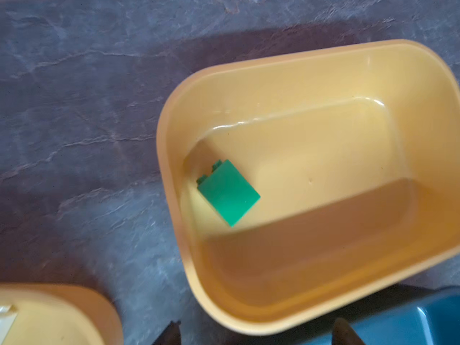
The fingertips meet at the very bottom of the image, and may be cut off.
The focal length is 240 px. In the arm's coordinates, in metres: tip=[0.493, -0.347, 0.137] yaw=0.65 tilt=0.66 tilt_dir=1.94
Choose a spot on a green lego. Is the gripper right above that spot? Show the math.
Green lego: at (229, 193)
Spot straight below the gripper: (228, 281)
Error right in the image ≈ -0.005 m
Error up in the image ≈ 0.065 m
Image right, in the arm's axes = (cos(yaw), sin(yaw)) = (cos(0.65), sin(0.65)) = (0.796, 0.605)
Image up, in the arm's axes = (-sin(yaw), cos(yaw)) = (-0.605, 0.796)
Move = error right * image right + error up * image up = -0.005 * (0.796, 0.605) + 0.065 * (-0.605, 0.796) = (-0.043, 0.049) m
Target = tip + move = (0.493, -0.347) + (-0.043, 0.049) = (0.450, -0.298) m
Length of the move = sqrt((-0.043)^2 + 0.049^2) = 0.065 m
Lined up (within 0.02 m)? 0.065 >= 0.02, so no
